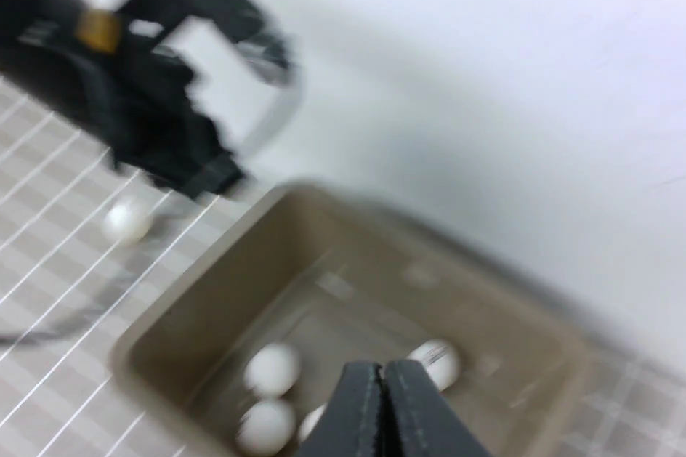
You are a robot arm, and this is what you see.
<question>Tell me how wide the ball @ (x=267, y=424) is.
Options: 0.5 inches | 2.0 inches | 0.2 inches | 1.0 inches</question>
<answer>2.0 inches</answer>
